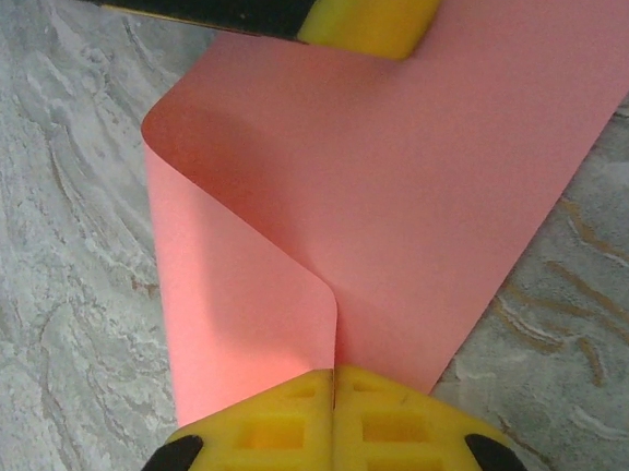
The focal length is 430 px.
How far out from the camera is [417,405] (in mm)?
73

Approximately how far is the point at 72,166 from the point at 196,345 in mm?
83

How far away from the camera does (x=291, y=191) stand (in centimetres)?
10.6

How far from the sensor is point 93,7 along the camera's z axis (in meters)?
0.153

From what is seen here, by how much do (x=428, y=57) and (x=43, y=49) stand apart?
154mm

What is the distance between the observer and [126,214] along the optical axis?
137 millimetres

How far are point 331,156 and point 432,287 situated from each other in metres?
0.038

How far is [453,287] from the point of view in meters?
0.087

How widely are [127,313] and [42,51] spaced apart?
0.366 ft

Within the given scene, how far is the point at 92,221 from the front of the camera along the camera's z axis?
14.5 centimetres

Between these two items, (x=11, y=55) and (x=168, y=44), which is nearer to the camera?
(x=168, y=44)

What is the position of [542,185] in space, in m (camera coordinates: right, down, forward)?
(0.043, -0.009, 0.079)

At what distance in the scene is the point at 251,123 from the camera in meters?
0.113

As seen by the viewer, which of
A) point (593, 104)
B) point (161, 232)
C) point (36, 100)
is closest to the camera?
point (593, 104)

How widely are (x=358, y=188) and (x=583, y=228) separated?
4.6cm

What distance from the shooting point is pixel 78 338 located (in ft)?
0.474

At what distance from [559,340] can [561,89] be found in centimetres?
4.7

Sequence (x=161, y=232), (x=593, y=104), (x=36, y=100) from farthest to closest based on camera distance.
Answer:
1. (x=36, y=100)
2. (x=161, y=232)
3. (x=593, y=104)

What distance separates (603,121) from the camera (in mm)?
75

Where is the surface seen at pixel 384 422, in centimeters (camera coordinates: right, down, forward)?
(1.2, 3.2, 7.2)

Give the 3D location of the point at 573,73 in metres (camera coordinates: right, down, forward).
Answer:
(0.049, -0.030, 0.077)

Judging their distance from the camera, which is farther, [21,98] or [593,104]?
[21,98]

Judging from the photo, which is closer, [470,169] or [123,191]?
[470,169]
